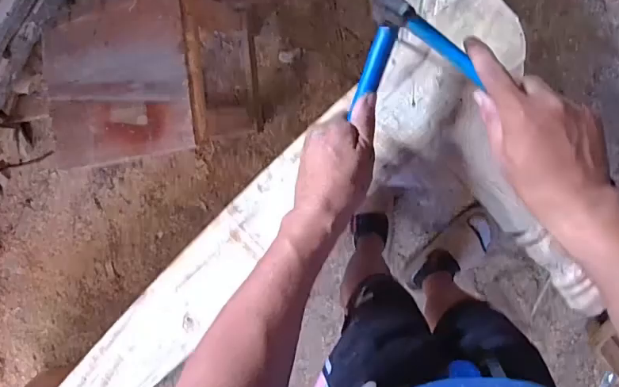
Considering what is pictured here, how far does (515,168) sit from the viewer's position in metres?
0.349

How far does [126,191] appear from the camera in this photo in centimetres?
131.6

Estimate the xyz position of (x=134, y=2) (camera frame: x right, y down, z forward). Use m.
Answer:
(-0.294, -0.311, 0.722)

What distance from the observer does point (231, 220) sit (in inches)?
23.42

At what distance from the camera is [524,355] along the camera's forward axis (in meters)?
0.599

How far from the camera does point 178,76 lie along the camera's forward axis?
0.733m

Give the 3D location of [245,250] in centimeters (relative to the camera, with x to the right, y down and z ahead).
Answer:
(-8.0, 6.9, 59.9)

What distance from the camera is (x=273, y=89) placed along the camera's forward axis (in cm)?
117.5

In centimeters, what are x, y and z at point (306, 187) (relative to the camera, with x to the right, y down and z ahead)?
(-0.3, -0.5, 45.7)

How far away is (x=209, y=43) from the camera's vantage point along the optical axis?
3.861 feet

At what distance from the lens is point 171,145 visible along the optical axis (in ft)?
2.507

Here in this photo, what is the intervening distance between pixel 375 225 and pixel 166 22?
25.42 inches

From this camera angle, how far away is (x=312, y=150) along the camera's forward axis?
462mm

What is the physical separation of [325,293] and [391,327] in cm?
68.2
